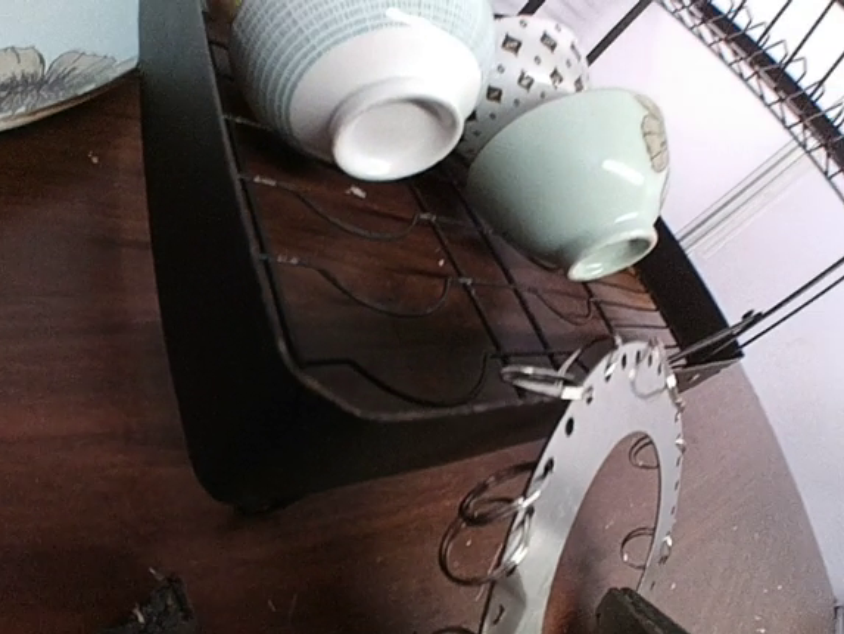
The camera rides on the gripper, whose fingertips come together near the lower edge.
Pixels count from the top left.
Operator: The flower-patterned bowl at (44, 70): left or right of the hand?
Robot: left
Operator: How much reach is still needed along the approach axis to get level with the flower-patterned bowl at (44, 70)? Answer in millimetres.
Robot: 111
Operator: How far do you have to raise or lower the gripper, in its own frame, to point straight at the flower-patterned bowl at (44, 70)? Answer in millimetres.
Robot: up 136
